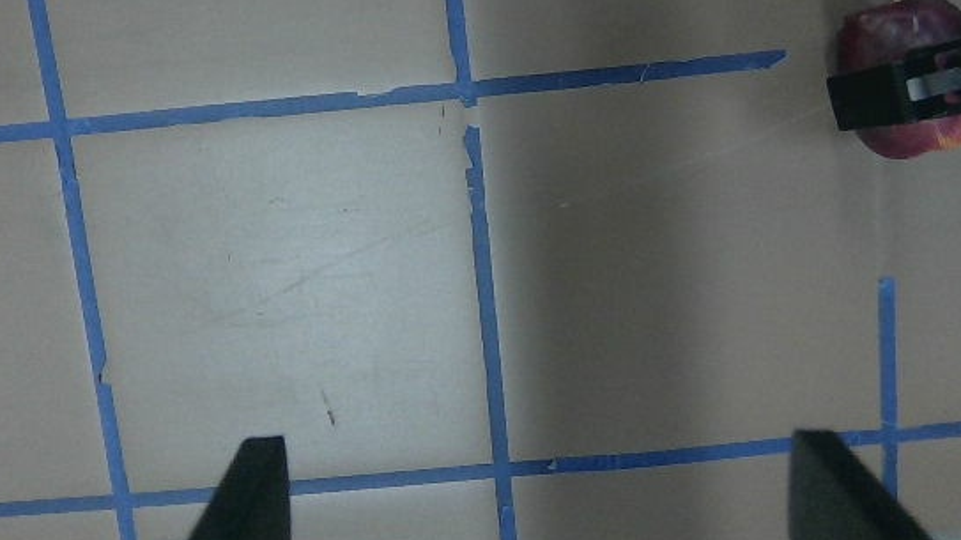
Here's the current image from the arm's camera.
* **the red apple at 876,36 horizontal side vs hand:** right
* **forward gripper travel left to the red apple at 876,36:** 274 mm
* **Gripper-view vertical move to the red apple at 876,36:** up
